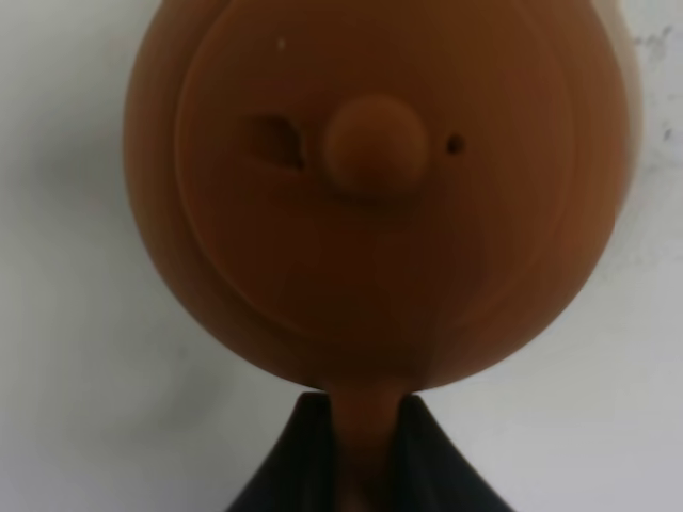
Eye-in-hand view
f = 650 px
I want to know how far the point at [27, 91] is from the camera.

18.0 centimetres, roughly.

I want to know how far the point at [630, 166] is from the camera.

17.9 centimetres, roughly.

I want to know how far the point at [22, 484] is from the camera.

19.1 centimetres, roughly.

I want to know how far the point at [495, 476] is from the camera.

19.4 centimetres, roughly.

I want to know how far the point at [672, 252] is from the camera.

18.8 centimetres, roughly.

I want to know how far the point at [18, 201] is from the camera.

18.3 centimetres, roughly.

